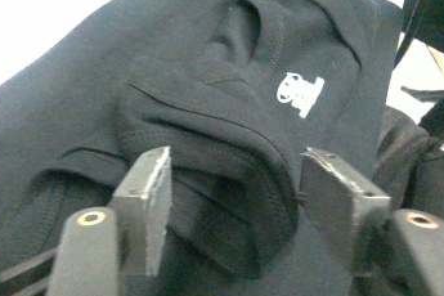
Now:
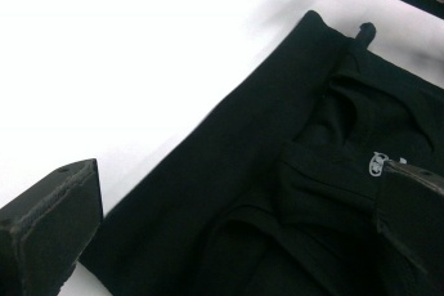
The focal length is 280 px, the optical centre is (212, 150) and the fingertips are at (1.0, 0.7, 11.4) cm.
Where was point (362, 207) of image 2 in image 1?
[239, 141]
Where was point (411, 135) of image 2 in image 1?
[332, 49]
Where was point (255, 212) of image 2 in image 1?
[91, 157]
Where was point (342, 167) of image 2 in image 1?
[220, 89]
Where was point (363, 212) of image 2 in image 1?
[242, 148]
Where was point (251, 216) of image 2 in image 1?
[84, 162]
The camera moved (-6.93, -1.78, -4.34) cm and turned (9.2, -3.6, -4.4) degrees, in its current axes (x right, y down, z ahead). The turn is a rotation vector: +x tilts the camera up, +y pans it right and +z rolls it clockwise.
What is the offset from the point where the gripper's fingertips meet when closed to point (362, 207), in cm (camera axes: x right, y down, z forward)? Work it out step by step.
Same point in image 1: (239, 141)
Lens distortion: small
Corrected for the turn = (239, 141) rotated by (-9.2, 3.6, 4.4) degrees = (256, 189)
Parallax in x = 256 − 362 = -106 px
Pixels from centre = 256 − 212 = 44 px
Depth = (focal length × move right − pixels from centre × move ahead) / parallax = (280 × (-6.93) − 44 × (-4.34)) / (-106) = (-1940.4 − (-190.96)) / (-106) = -1749.44 / (-106) = 16.5 cm
Right of the camera = (x − centre x) × depth / focal length = (362 − 212) × 16.5 / 280 = 8.8 cm
Down from the camera = (y − centre y) × depth / focal length = (207 − 150) × 16.5 / 280 = 3.4 cm
From the fingertips = (right, down, depth) − fingertips = (8.8, 3.4, 16.5) − (1.0, 0.7, 11.4) = (7.8, 2.7, 5.1) cm
Between the fingers? no
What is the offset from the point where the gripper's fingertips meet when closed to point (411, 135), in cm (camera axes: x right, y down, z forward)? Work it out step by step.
Same point in image 1: (332, 49)
Lens distortion: small
Corrected for the turn = (332, 49) rotated by (-9.2, 3.6, 4.4) degrees = (354, 105)
Parallax in x = 354 − 411 = -57 px
Pixels from centre = 354 − 212 = 142 px
Depth = (focal length × move right − pixels from centre × move ahead) / parallax = (280 × (-6.93) − 142 × (-4.34)) / (-57) = (-1940.4 − (-616.28)) / (-57) = -1324.12 / (-57) = 23.2 cm
Right of the camera = (x − centre x) × depth / focal length = (411 − 212) × 23.2 / 280 = 16.5 cm
Down from the camera = (y − centre y) × depth / focal length = (135 − 150) × 23.2 / 280 = -1.2 cm
From the fingertips = (right, down, depth) − fingertips = (16.5, -1.2, 23.2) − (1.0, 0.7, 11.4) = (15.5, -1.9, 11.8) cm
Between the fingers? no
